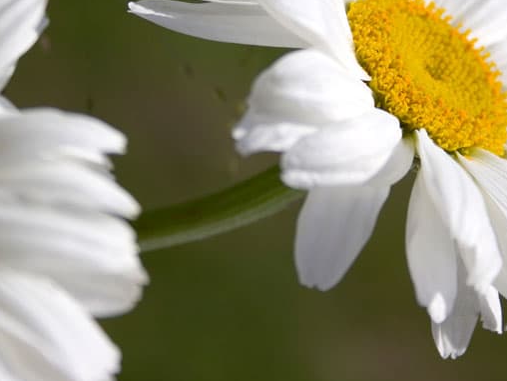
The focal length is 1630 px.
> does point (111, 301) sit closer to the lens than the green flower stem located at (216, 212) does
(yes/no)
yes
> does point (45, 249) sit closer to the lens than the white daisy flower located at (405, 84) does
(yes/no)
yes
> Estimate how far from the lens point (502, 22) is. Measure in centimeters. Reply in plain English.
Point (502, 22) has a depth from the camera of 23 cm.
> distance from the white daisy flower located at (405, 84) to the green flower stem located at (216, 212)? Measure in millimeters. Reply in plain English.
Between the white daisy flower located at (405, 84) and the green flower stem located at (216, 212), the distance is 32 mm.
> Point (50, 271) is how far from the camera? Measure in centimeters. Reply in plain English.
Point (50, 271) is at a depth of 15 cm.
